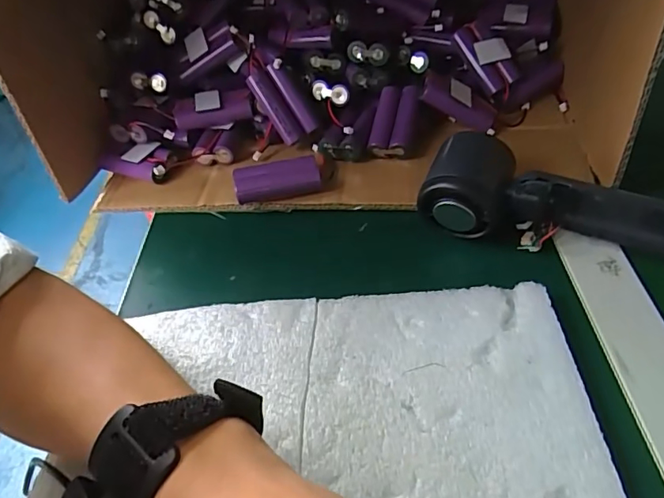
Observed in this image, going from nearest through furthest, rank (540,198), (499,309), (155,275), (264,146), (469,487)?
(469,487)
(499,309)
(540,198)
(155,275)
(264,146)

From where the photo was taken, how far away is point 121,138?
0.445 meters

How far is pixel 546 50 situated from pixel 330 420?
1.299 feet

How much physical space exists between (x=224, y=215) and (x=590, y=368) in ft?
0.911

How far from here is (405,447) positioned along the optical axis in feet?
0.819

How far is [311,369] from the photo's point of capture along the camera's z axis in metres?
0.285

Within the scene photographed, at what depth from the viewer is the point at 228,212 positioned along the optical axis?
1.328ft

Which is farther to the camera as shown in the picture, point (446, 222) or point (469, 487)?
point (446, 222)

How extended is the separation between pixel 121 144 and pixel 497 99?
333 mm

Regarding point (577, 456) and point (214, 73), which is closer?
point (577, 456)

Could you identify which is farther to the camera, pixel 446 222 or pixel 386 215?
pixel 386 215

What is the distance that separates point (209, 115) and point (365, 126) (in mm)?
134

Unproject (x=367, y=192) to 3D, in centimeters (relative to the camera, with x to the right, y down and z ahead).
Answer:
(2.8, -4.4, 39.8)

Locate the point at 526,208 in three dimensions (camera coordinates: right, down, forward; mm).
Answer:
(133, -28, 343)

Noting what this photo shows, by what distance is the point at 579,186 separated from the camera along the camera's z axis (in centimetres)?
31.0

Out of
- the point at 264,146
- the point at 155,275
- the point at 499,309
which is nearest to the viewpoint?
the point at 499,309

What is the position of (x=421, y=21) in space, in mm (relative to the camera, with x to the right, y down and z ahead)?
(83, -210, 467)

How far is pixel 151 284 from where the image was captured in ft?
1.176

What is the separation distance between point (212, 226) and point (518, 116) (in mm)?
287

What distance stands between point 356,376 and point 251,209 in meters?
0.176

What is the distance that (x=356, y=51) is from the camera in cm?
44.1

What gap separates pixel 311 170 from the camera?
0.395 metres

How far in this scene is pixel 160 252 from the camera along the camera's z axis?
0.387 metres
